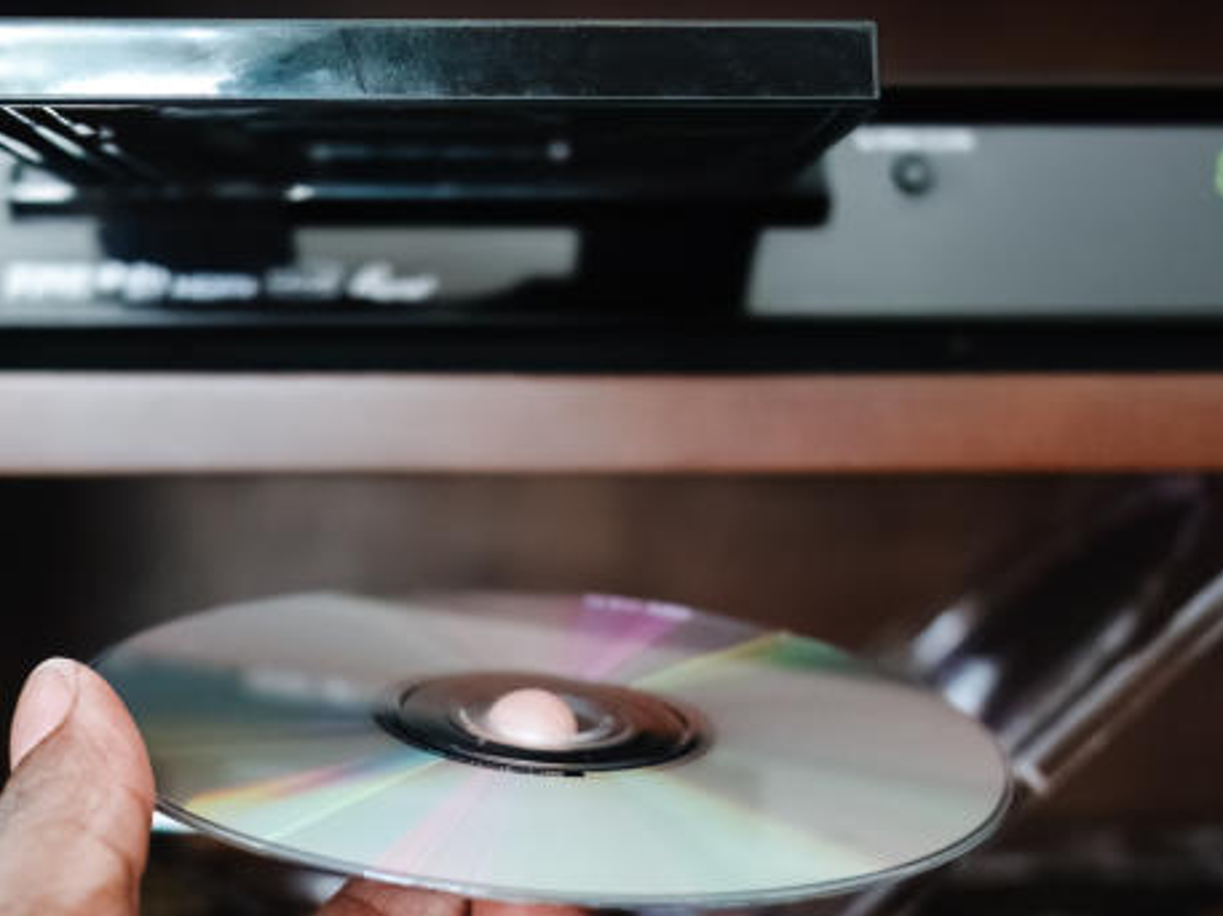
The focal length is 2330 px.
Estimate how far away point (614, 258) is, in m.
0.37
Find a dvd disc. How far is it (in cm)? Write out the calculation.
Position in the image: (555, 745)
Endpoints: (129, 705), (1004, 794)
Size in the image = √((1004 - 129)² + (794 - 705)²) = 880 px
Actual size ≈ 12.7 cm
Distance from the camera = focal length · actual size / size in the image = 2330 · 12.7 / 880 = 33.6 cm
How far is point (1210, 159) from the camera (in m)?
0.37
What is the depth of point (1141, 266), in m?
0.37
